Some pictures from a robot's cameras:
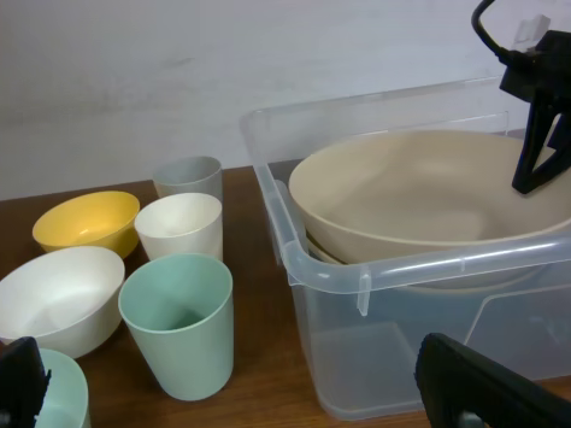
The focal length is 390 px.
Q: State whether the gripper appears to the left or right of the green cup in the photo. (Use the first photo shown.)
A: right
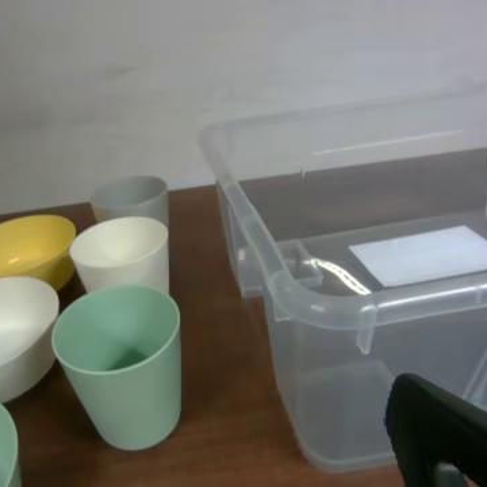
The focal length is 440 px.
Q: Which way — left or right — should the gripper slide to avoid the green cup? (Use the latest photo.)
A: right
